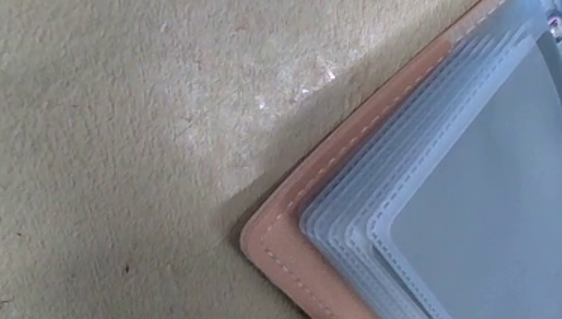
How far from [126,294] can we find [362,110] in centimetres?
5.8

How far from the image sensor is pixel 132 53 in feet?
0.36

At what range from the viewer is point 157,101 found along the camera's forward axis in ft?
0.37

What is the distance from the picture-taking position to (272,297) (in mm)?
140

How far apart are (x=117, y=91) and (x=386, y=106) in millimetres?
52

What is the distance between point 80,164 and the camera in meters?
0.11

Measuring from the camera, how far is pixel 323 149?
0.424ft

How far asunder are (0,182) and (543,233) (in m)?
0.11

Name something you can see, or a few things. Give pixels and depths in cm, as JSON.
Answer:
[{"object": "grey-blue card", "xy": [499, 221], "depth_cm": 13.6}]

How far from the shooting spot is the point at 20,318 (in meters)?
0.12

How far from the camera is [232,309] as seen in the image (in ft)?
0.45

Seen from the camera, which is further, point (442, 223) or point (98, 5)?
point (442, 223)

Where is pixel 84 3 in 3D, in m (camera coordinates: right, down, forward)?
(-0.029, -0.023, 0.104)

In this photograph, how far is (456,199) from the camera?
0.414 ft

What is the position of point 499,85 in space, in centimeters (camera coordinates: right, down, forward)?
(4.3, -1.4, 12.6)
